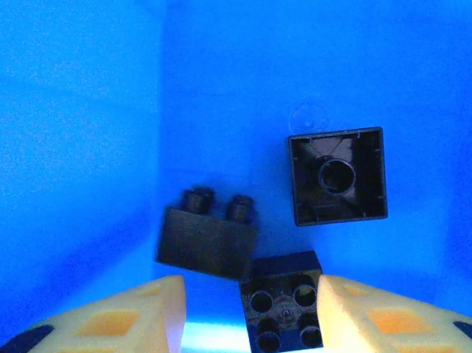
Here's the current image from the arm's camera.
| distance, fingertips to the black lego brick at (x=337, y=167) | 0.051 meters. |
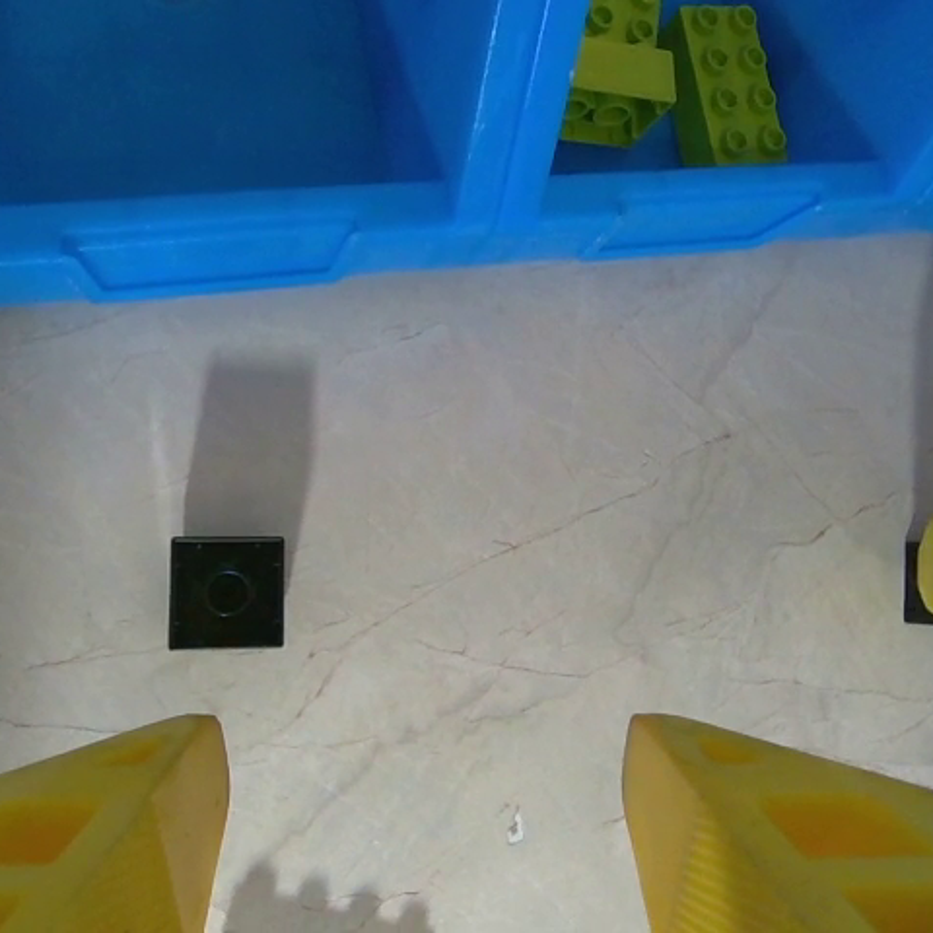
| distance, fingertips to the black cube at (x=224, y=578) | 0.136 meters. |
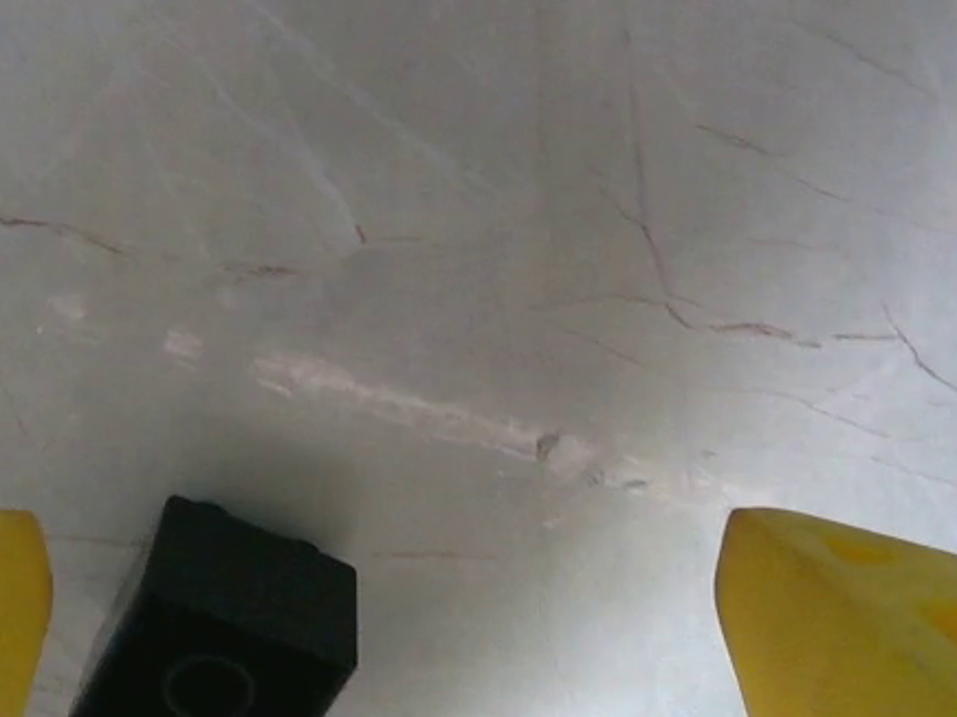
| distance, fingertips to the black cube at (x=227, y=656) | 0.039 meters. |
